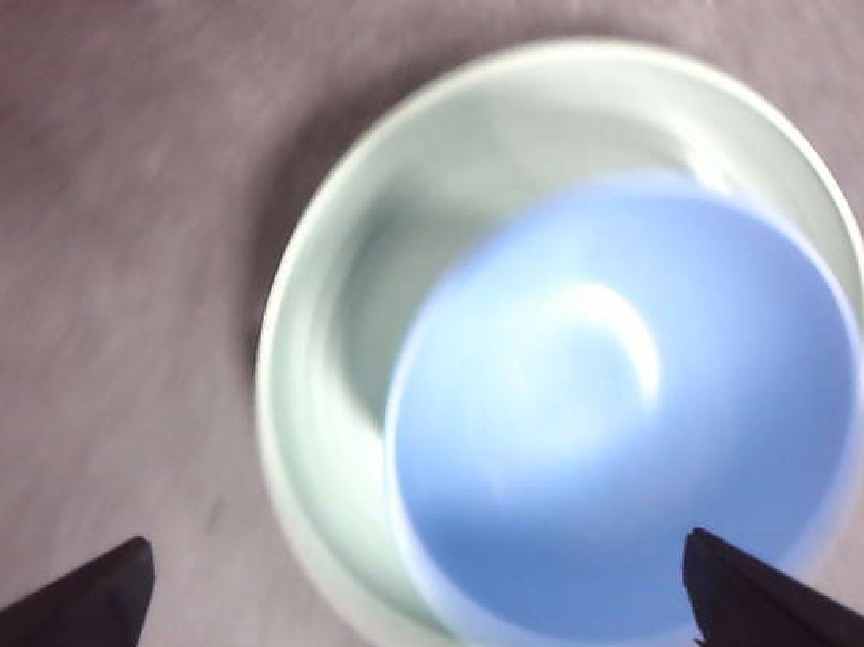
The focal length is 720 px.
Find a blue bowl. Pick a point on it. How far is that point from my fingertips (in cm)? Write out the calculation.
Where the fingertips would meet: pixel (427, 553), depth ≈ 12.3 cm
Blue bowl: pixel (633, 372), depth ≈ 24.1 cm
Forward = object depth - fingertip depth = 24.1 - 12.3 = 11.8 cm
Right of the fingertips ≈ 7.0 cm
Down from the fingertips ≈ -3.2 cm
Total distance = √(forward² + right² + down²) = √(11.8² + 7.0² + (-3.2)²) = 14.1 cm
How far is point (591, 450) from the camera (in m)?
0.243
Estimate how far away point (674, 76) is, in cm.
21.3
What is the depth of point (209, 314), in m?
0.221
